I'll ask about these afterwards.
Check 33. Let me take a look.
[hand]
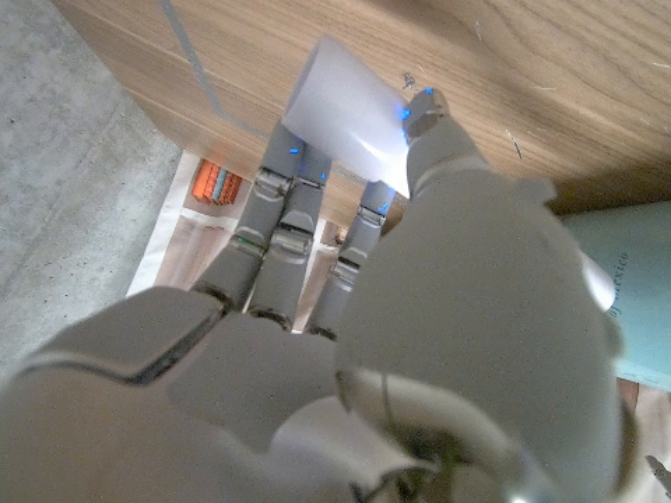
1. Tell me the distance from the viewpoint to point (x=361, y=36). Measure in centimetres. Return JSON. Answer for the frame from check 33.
{"answer_cm": 25.4}
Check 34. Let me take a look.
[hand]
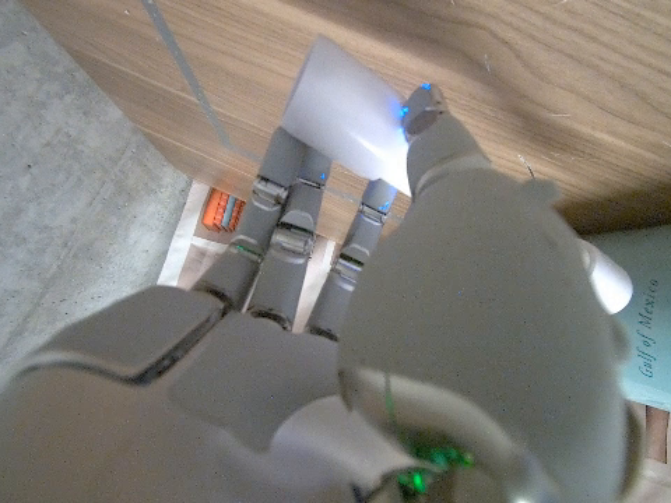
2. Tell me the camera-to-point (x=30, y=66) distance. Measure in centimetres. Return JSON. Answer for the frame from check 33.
{"answer_cm": 44.7}
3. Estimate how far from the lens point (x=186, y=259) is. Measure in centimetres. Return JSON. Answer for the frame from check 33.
{"answer_cm": 72.8}
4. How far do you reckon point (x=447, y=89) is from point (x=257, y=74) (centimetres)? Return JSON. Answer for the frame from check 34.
{"answer_cm": 18.6}
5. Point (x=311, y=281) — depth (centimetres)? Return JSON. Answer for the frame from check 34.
{"answer_cm": 72.0}
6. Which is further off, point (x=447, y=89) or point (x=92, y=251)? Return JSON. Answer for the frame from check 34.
{"answer": "point (x=92, y=251)"}
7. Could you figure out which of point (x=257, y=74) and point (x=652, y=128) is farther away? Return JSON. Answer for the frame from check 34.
{"answer": "point (x=257, y=74)"}
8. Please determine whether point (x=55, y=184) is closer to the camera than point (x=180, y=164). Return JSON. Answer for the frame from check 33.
{"answer": true}
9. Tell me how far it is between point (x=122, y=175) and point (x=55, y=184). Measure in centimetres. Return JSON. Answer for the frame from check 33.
{"answer_cm": 13.5}
